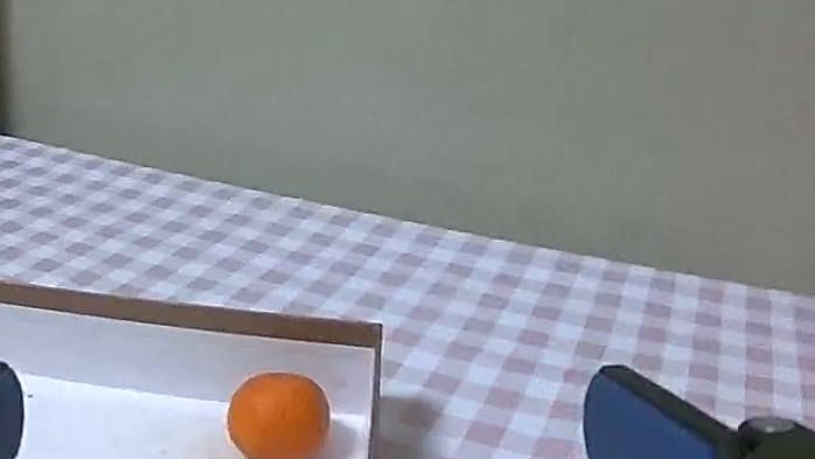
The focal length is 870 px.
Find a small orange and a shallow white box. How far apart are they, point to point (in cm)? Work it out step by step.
Small orange: pixel (278, 414), depth ≈ 31.4 cm
Shallow white box: pixel (129, 456), depth ≈ 32.4 cm
Offset across the image ≈ 6.3 cm
Depth offset = 32.4 - 31.4 = 1.0 cm
Distance = √(offset across the image² + depth offset²) = √(6.3² + 1.0²) = 6.4 cm
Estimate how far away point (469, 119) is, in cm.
58.0
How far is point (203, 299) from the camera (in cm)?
46.1
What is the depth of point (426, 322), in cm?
44.2
